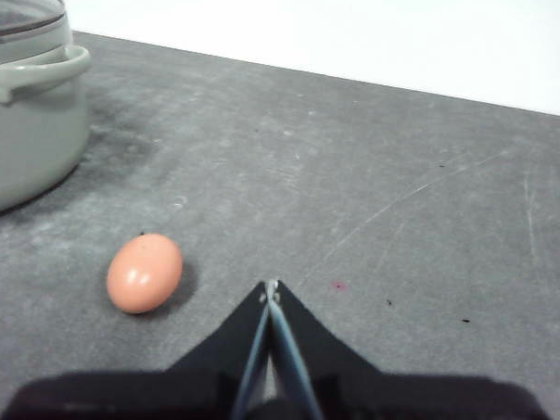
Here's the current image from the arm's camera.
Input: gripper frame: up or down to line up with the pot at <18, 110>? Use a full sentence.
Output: In the gripper's frame, pointing straight at the pot at <18, 110> requires the gripper to move up.
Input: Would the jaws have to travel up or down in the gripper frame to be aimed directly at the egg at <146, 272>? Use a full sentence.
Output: In the gripper's own frame, the vertical direction toward the egg at <146, 272> is down.
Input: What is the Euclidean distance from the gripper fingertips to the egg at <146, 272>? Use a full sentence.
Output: The gap between the jaw tips and the egg at <146, 272> is about 14.0 cm.
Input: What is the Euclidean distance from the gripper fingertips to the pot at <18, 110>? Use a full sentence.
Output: The gap between the jaw tips and the pot at <18, 110> is about 24.8 cm.
